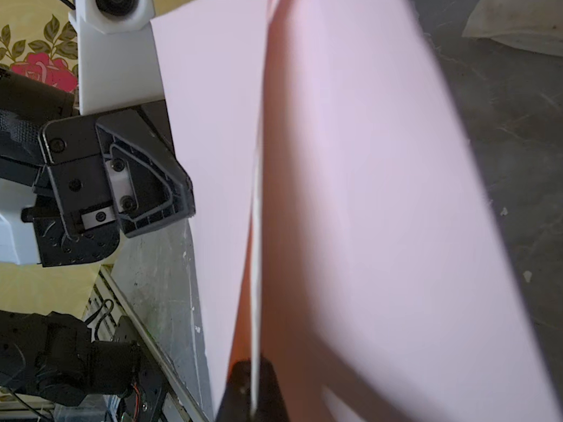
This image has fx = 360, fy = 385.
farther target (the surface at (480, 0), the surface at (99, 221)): the surface at (480, 0)
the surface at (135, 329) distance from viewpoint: 55.5 cm
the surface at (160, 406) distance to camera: 45.6 cm
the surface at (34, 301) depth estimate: 68.6 cm
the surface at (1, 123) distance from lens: 20.2 cm
